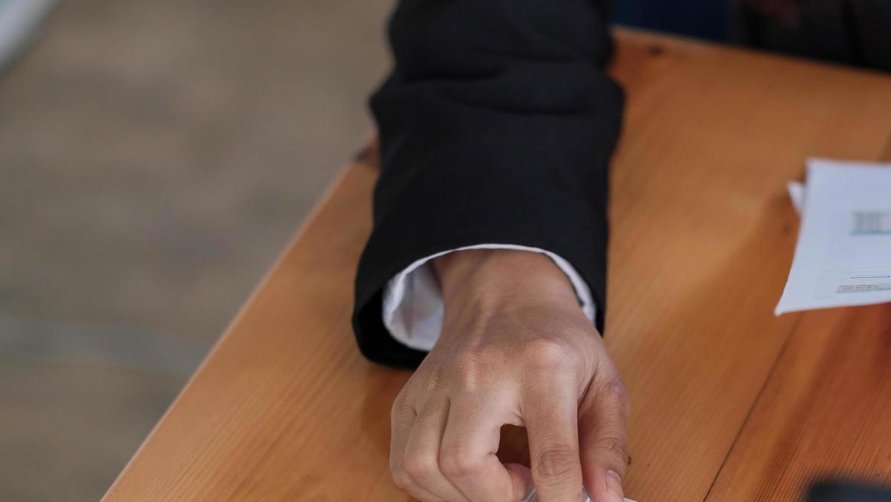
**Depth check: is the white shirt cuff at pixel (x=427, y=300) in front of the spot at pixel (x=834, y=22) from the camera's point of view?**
yes

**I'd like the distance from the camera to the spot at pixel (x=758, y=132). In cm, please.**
roughly 93.7cm

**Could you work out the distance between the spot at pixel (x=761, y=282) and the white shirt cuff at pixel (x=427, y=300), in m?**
roughly 0.166m

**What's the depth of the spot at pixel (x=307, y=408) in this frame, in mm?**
roughly 787mm

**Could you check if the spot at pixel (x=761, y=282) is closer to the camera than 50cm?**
no

